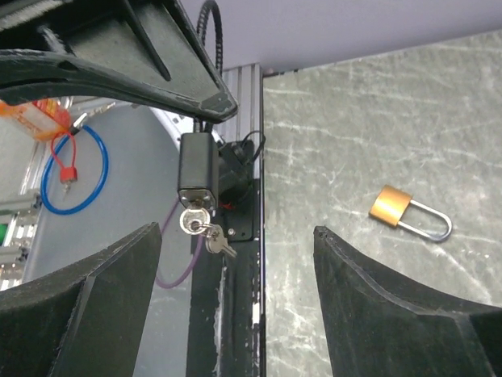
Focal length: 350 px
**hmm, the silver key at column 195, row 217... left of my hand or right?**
left

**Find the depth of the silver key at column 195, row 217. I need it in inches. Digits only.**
6.8

